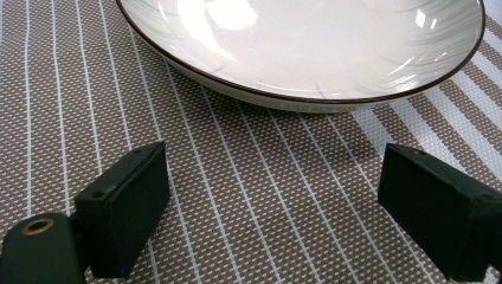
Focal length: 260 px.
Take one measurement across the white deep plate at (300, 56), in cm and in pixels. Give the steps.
Physical span ≈ 12.0 cm
Opposite edges: (165, 56), (471, 56)
Apparent span = 471 - 165 = 306 px
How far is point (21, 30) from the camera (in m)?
0.136
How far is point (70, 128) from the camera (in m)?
0.110
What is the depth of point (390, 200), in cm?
8.6
